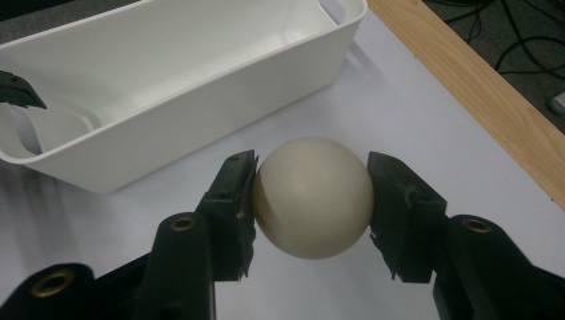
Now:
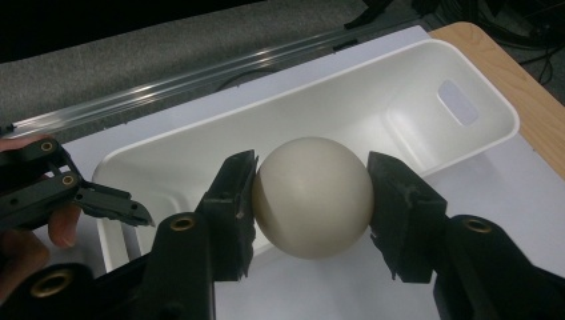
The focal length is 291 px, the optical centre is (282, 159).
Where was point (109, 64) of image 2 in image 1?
hidden
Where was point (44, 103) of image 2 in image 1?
out of view
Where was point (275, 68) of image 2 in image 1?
hidden
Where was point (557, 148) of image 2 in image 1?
[438, 58]
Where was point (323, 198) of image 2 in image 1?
moved
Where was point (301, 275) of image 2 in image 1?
[210, 169]
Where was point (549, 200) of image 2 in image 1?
[424, 95]
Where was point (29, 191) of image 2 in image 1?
out of view
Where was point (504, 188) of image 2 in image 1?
[388, 88]
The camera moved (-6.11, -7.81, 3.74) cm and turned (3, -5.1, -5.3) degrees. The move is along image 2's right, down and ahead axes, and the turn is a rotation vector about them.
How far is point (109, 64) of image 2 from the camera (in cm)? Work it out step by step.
Match in image 1: hidden, so can't triangulate
Estimated depth ~ 119.1 cm
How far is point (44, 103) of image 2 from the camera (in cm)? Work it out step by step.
Match in image 1: out of view, so can't triangulate
Estimated depth ~ 111.5 cm
